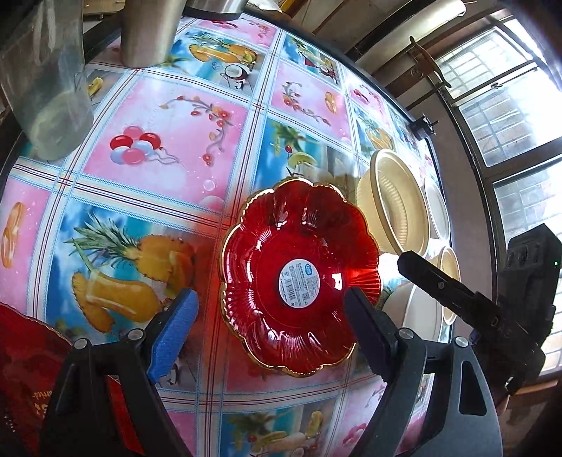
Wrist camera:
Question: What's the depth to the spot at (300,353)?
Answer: 15.7 centimeters

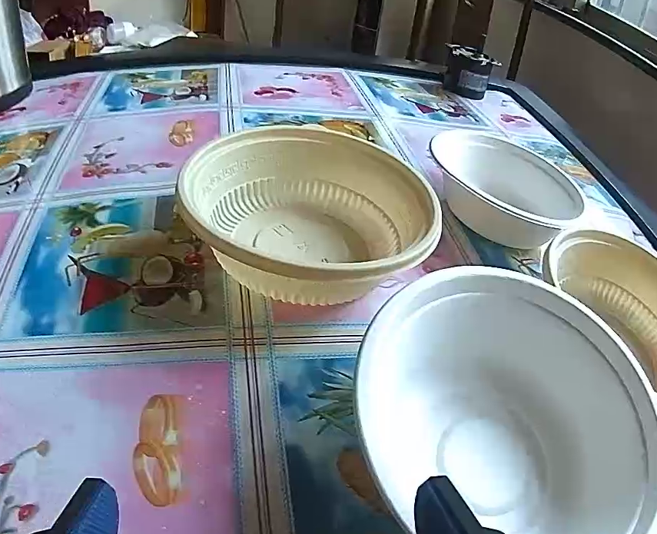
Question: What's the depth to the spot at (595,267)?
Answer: 30.0 centimeters

